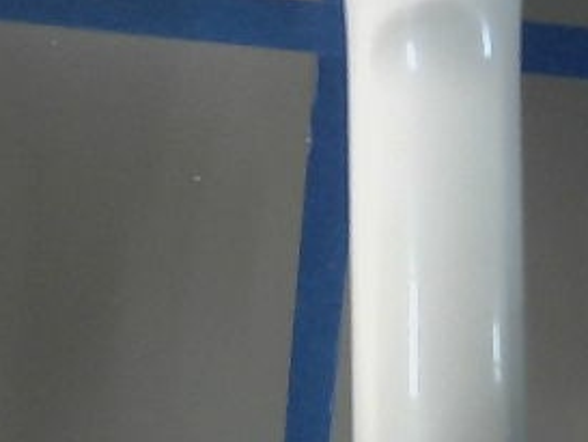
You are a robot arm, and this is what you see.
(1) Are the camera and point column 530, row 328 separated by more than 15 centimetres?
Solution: Yes
